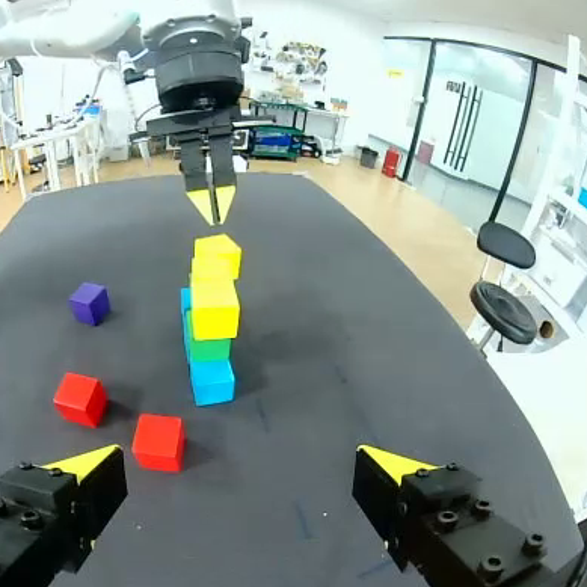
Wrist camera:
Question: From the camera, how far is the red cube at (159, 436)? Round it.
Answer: 20 cm.

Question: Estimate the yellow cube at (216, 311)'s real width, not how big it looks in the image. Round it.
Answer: 3 cm.

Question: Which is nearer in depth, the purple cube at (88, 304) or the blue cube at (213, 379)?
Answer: The blue cube.

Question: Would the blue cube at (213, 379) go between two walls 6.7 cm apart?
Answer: Yes.

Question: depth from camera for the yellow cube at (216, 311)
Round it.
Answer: 21 cm.

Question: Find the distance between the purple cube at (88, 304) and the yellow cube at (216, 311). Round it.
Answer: 16 cm.

